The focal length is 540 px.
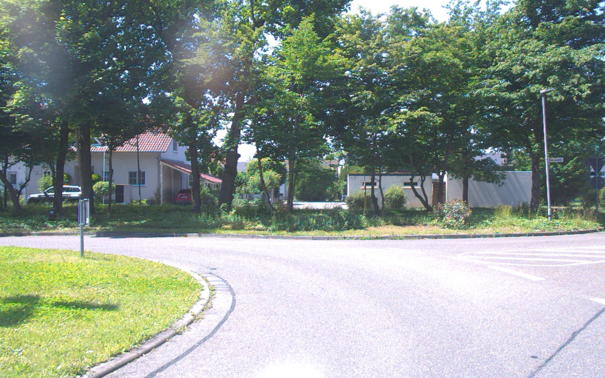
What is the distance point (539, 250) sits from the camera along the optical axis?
13111mm

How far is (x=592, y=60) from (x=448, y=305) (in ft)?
60.5

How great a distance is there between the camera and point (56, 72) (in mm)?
18820

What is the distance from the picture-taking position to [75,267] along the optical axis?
8.90 metres

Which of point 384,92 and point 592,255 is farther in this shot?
point 384,92

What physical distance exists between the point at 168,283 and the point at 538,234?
1468 centimetres

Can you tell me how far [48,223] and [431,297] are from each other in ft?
60.1

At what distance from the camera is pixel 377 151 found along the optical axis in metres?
21.6

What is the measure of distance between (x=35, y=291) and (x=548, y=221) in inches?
695

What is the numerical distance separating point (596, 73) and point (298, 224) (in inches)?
516

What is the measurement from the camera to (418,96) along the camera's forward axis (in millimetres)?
23381

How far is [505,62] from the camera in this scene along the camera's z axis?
2239 cm

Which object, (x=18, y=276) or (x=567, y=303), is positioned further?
(x=18, y=276)

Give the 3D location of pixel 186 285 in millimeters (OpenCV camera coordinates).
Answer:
(-1659, 1312, 7747)

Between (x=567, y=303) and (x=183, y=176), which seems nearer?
(x=567, y=303)

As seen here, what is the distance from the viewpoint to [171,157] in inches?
1800

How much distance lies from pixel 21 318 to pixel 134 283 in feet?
6.81

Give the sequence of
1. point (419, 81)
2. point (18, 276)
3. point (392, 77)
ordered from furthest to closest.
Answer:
point (419, 81), point (392, 77), point (18, 276)

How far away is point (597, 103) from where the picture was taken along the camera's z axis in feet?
66.8

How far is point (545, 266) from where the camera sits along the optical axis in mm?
10476

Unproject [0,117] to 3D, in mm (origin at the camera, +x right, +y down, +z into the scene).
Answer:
(-14020, -3181, 25231)

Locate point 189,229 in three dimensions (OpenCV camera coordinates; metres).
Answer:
(-4.22, 1.42, 20.19)

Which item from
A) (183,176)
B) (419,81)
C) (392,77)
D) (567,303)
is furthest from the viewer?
(183,176)
